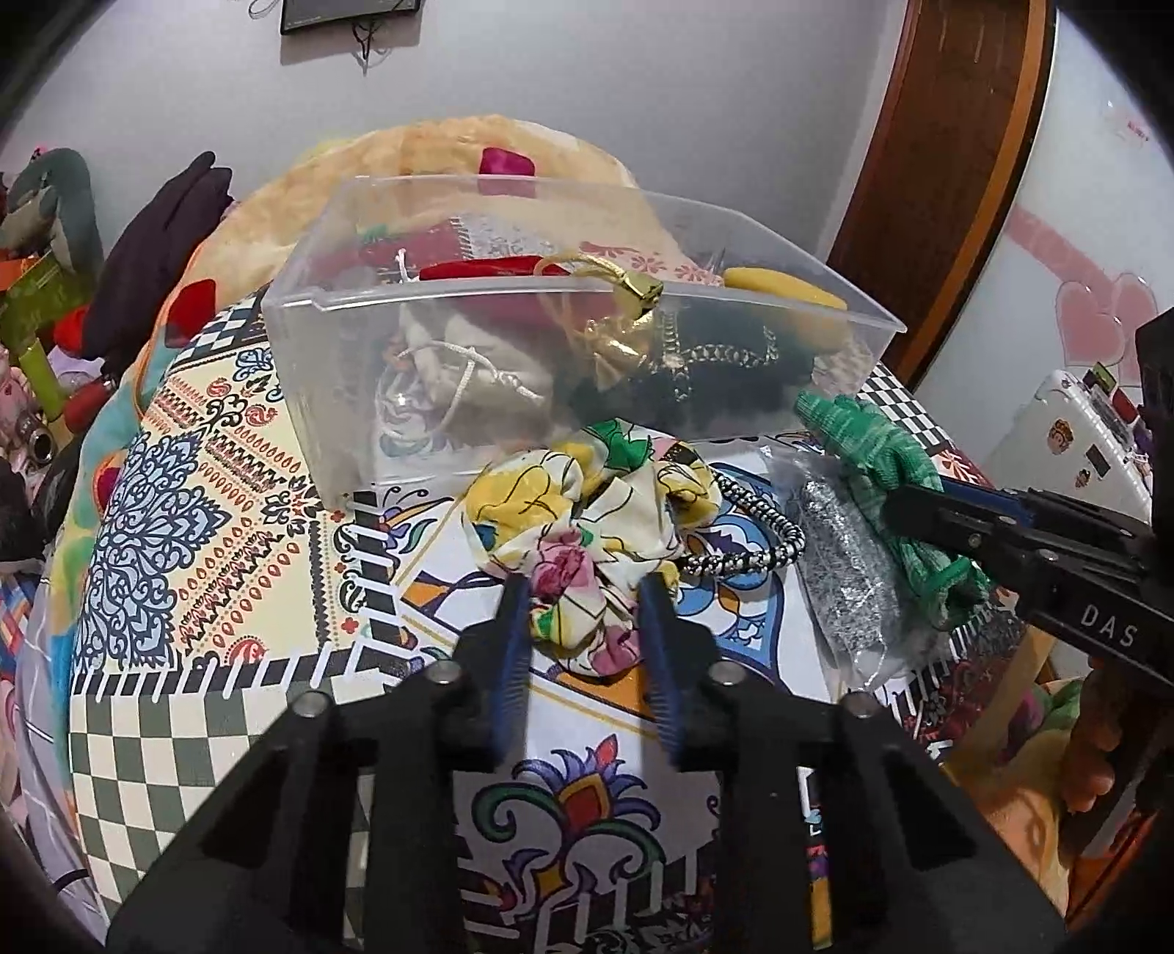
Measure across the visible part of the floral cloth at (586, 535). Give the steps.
Real size ≈ 6.9 cm
Edge pixels: (477, 478), (676, 583)
Size in pixels = √((676 − 477)² + (583 − 478)²) = 225 px
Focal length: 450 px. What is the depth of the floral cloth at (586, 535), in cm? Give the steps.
Depth = focal length × real size ÷ size in pixels = 450 × 6.9 ÷ 225 = 13.8 cm
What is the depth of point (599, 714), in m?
0.110
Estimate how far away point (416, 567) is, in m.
0.130
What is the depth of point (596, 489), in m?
0.139
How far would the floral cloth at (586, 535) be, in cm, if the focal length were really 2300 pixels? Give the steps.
Depth = focal length × real size ÷ size in pixels = 2300 × 6.9 ÷ 225 = 70.5 cm
